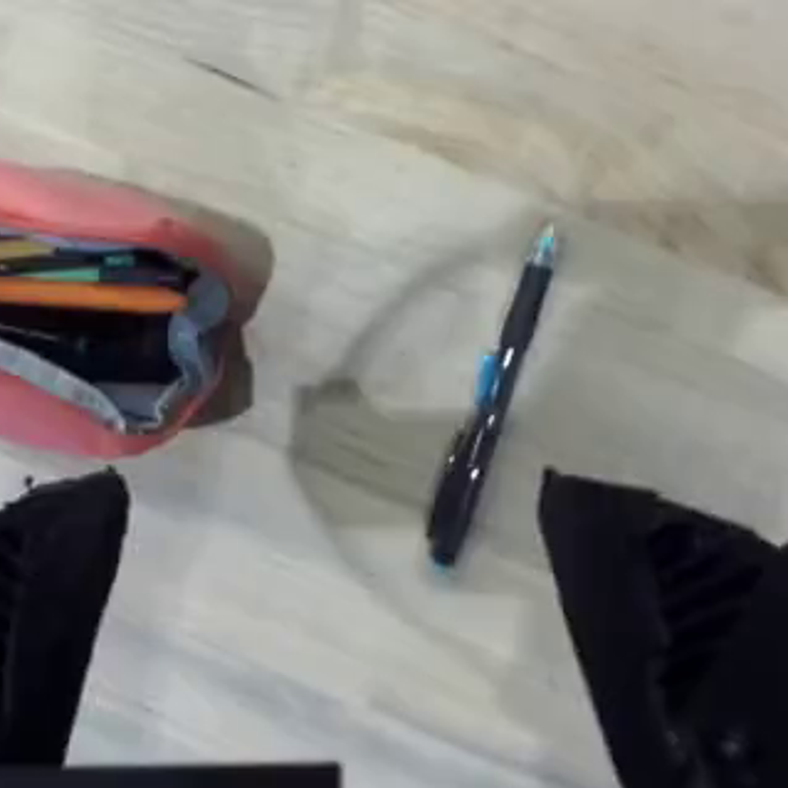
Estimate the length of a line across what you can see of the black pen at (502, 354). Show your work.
Real size ≈ 14.1 cm
Opposite edges: (434, 562), (544, 229)
Size in pixels = √((544 − 434)² + (562 − 229)²) = 351 px
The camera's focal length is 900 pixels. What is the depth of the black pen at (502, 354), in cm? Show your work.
Distance = focal length × real size ÷ size in pixels = 900 × 14.1 ÷ 351 = 36.2 cm
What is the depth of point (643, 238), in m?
0.347
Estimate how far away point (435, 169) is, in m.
0.355
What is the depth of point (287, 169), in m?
0.365
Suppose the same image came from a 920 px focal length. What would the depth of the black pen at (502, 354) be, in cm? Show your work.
Distance = focal length × real size ÷ size in pixels = 920 × 14.1 ÷ 351 = 37.0 cm
